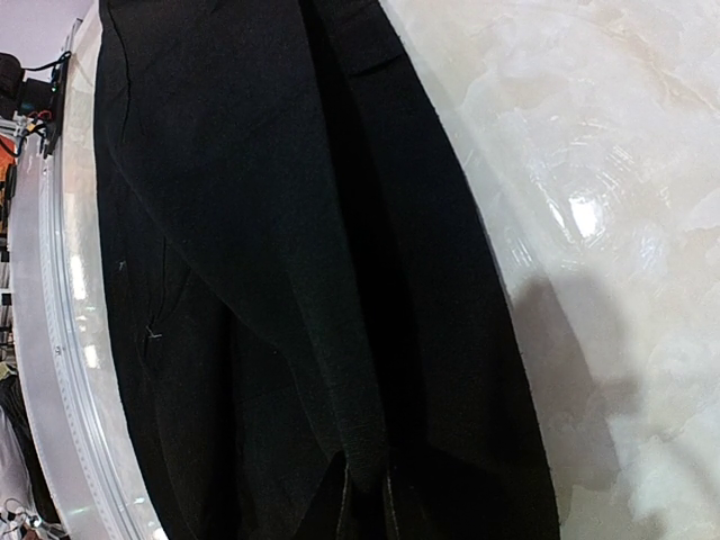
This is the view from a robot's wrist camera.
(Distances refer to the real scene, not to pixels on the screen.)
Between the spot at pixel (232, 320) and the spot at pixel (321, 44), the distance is 12.7 centimetres.
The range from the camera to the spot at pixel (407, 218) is 12.5 centimetres.
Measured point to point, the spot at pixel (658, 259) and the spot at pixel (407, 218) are 8.3 centimetres apart.
